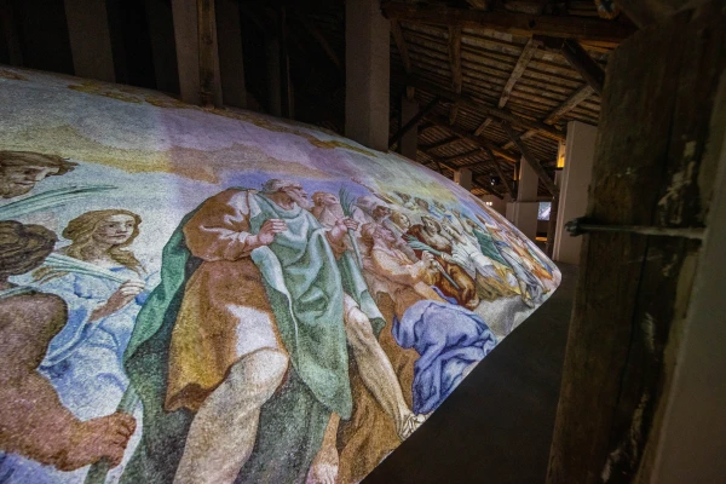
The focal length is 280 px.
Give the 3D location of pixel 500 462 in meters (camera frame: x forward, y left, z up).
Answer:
(2.08, -1.03, -1.65)

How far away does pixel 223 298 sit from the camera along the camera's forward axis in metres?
2.09

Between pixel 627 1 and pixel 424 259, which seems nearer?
pixel 627 1

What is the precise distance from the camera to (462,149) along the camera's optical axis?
556 inches

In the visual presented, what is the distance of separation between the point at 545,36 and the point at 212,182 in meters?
5.49

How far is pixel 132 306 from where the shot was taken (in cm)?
183

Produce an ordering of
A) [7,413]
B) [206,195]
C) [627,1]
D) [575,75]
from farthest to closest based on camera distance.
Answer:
[575,75]
[206,195]
[7,413]
[627,1]

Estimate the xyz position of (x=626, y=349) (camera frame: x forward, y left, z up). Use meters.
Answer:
(1.06, -1.01, -0.41)

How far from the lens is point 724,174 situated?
0.79m

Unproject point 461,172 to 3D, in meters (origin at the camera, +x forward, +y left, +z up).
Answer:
(16.17, -5.75, 4.06)

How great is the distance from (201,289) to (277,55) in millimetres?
10642

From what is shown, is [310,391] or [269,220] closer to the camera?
[310,391]

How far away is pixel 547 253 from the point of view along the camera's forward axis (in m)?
10.1

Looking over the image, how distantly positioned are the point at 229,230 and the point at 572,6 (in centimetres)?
581

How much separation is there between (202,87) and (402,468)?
5847mm

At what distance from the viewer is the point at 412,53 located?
784cm

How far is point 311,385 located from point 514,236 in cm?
555

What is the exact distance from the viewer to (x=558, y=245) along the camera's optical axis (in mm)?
8391

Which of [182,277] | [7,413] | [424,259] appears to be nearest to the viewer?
[7,413]

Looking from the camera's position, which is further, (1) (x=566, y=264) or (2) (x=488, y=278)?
(1) (x=566, y=264)

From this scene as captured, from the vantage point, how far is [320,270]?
8.54ft

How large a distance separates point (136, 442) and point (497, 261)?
450 centimetres

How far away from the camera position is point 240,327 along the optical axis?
78.6 inches
